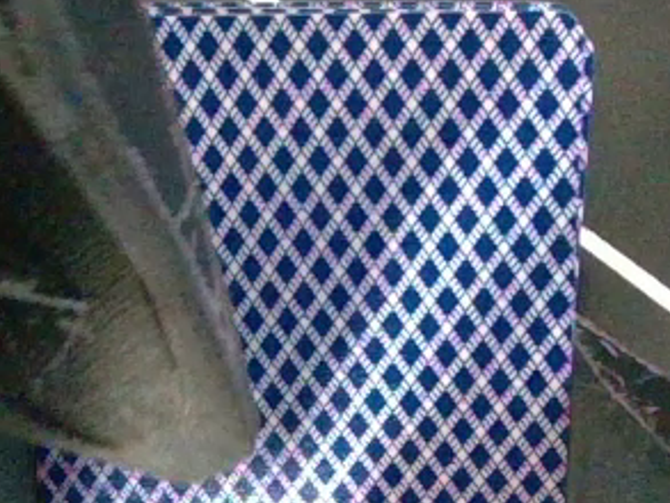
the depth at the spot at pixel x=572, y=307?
About 108mm.
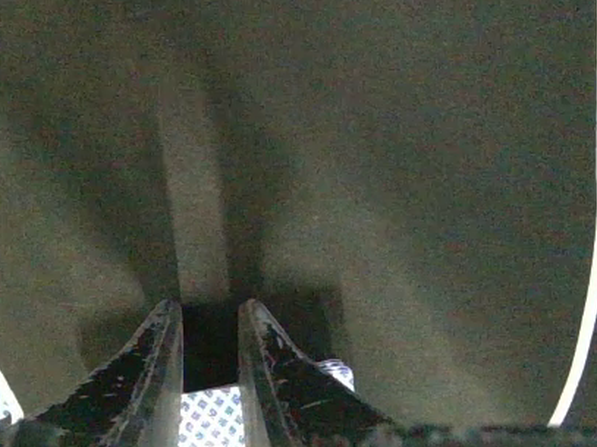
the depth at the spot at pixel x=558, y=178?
About 154mm.
